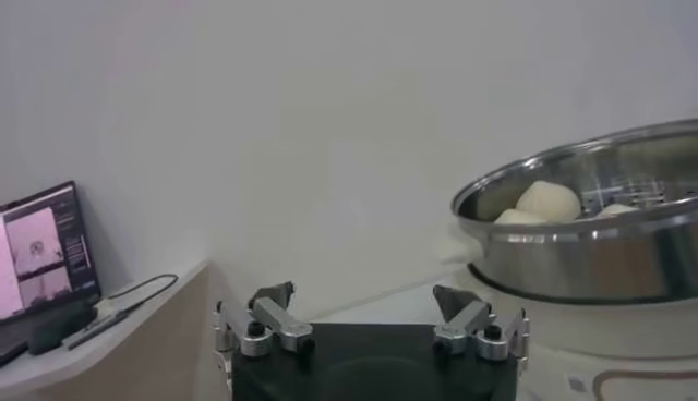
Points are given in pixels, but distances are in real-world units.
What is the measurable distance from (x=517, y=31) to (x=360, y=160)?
14.62 inches

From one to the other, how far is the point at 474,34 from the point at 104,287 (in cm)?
94.5

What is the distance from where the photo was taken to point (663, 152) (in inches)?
16.66

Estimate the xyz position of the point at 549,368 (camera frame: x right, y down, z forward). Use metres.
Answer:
(0.201, 0.168, 0.359)

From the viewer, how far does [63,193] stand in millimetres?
758

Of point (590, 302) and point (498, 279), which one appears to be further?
point (498, 279)

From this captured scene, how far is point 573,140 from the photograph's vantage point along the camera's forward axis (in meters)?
0.67

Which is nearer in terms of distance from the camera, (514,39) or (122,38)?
(514,39)

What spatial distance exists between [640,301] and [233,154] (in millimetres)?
675

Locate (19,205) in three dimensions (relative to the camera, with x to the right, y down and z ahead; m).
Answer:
(-0.718, 0.007, 0.770)

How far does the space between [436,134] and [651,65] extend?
0.38 meters

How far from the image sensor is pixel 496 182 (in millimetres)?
494

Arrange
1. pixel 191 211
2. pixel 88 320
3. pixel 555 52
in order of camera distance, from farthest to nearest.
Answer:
pixel 191 211 > pixel 555 52 > pixel 88 320

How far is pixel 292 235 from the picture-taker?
753 millimetres

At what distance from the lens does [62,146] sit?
760 millimetres

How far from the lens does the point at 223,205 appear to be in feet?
2.47

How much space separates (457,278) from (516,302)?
0.334ft

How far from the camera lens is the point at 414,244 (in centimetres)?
73.6

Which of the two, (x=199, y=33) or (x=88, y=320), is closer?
(x=88, y=320)

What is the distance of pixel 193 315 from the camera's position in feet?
2.63

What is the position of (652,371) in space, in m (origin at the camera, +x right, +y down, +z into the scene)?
(0.253, 0.141, 0.298)

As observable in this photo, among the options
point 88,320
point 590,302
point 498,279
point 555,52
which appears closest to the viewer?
point 590,302

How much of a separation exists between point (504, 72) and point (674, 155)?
323 mm
